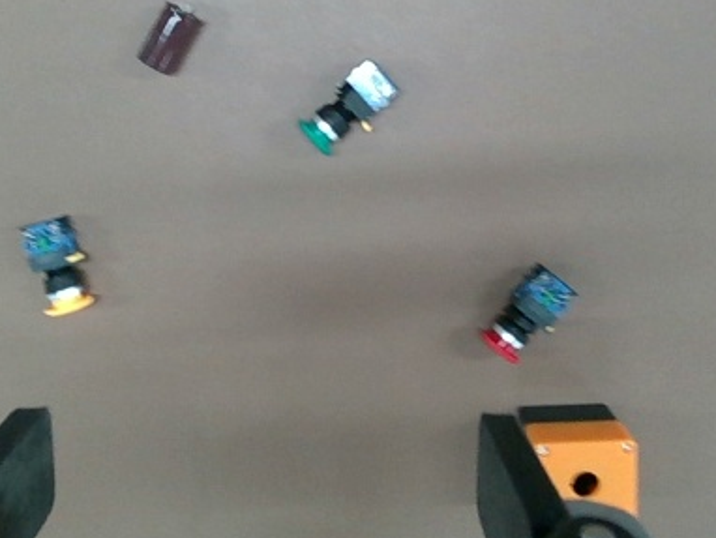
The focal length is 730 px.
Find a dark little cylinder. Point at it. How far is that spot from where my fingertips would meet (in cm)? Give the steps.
Where the fingertips would meet: at (271, 428), depth ≈ 16.4 cm
Dark little cylinder: at (175, 30), depth ≈ 56.4 cm
Forward = object depth - fingertip depth = 56.4 - 16.4 = 40.0 cm
Right of the fingertips ≈ -10.1 cm
Down from the fingertips ≈ -16.3 cm
Total distance = √(forward² + right² + down²) = √(40.0² + (-10.1)² + (-16.3)²) = 44.4 cm
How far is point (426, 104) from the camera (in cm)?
58.5
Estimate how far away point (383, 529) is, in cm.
63.9
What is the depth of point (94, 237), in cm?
61.6
